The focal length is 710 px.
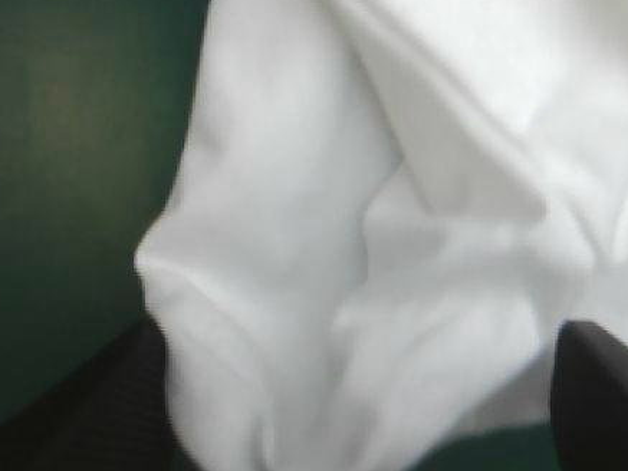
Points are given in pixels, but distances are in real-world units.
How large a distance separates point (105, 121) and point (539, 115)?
0.074 metres

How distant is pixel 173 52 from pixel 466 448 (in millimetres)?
92

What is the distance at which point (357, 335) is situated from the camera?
12.3 centimetres

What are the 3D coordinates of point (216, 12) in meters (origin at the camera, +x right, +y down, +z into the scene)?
(-0.016, -0.036, 0.113)

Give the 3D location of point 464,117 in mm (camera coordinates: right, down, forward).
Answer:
(24, -19, 110)

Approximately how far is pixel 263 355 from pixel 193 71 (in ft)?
0.163

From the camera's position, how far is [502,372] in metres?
0.121

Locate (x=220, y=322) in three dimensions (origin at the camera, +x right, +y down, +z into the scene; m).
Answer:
(-0.015, 0.014, 0.120)

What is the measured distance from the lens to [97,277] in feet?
0.446

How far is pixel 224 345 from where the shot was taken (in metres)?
0.119

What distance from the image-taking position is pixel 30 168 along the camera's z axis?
0.130 m

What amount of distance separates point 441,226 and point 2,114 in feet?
0.256

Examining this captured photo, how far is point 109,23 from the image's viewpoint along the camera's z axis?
0.393 feet

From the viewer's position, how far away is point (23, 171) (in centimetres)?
13.0

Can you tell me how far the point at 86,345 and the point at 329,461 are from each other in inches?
2.04

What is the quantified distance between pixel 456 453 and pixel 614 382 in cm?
5.3

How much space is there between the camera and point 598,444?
0.100 meters

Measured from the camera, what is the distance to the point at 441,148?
0.376 ft
